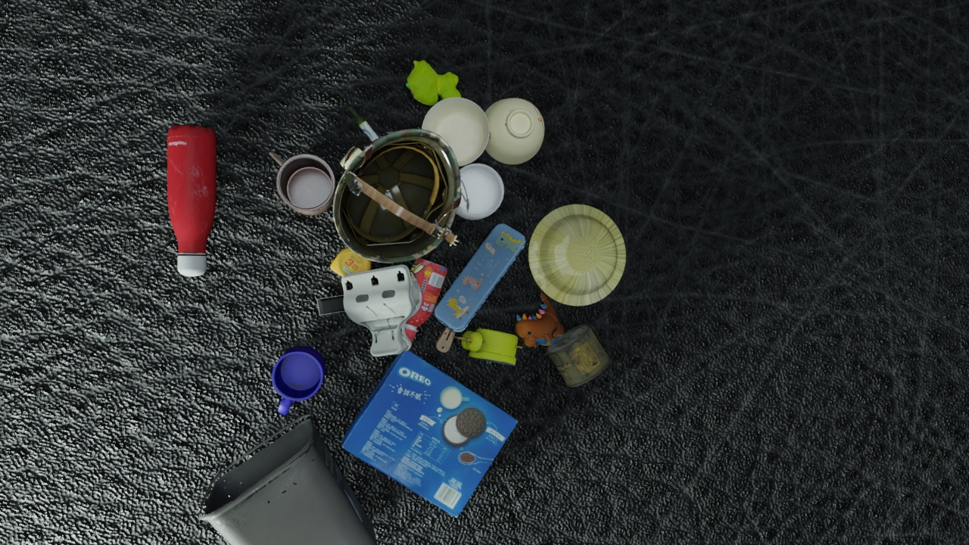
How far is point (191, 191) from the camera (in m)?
1.08
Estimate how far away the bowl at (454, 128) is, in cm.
118.7
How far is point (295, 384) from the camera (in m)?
1.10
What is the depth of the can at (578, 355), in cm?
122.0
